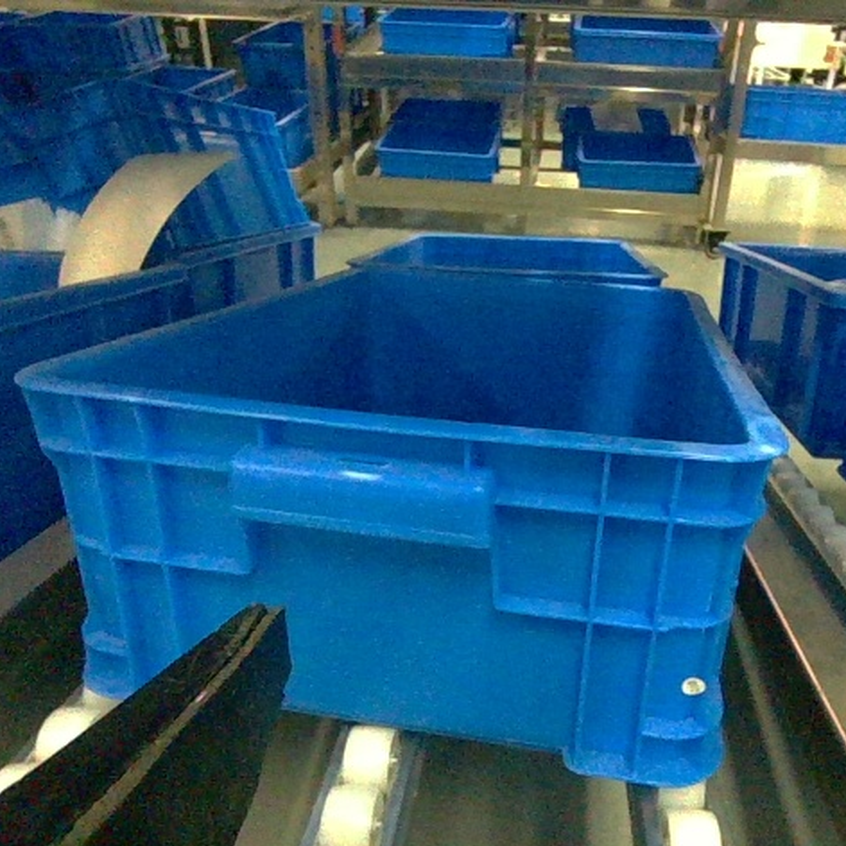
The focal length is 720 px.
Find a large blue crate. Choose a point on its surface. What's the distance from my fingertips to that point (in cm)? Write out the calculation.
Where the fingertips would meet: at (588, 609), depth ~ 10.0 cm
Large blue crate: at (481, 475), depth ~ 28.0 cm
Forward = object depth - fingertip depth = 28.0 - 10.0 = 18.0 cm
Right of the fingertips ~ -2.6 cm
Down from the fingertips ~ -1.1 cm
Distance = sqrt(forward**2 + right**2 + down**2) = sqrt(18.0**2 + (-2.6)**2 + (-1.1)**2) = 18.2 cm
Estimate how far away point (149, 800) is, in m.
0.069
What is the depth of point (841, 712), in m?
0.356
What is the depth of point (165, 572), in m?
0.329
